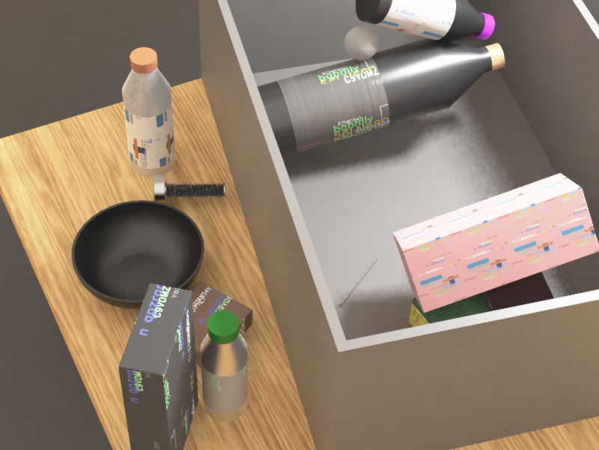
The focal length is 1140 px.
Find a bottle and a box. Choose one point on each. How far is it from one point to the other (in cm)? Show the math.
Bottle: at (427, 18), depth ~ 130.0 cm
Box: at (496, 241), depth ~ 116.3 cm
Difference in the image plane ~ 25.8 cm
Depth difference = 130.0 - 116.3 = 13.7 cm
Total distance = sqrt(difference in the image plane**2 + depth difference**2) = sqrt(25.8**2 + 13.7**2) = 29.2 cm
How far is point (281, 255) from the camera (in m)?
1.15
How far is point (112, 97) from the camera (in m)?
2.83
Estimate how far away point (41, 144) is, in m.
1.41
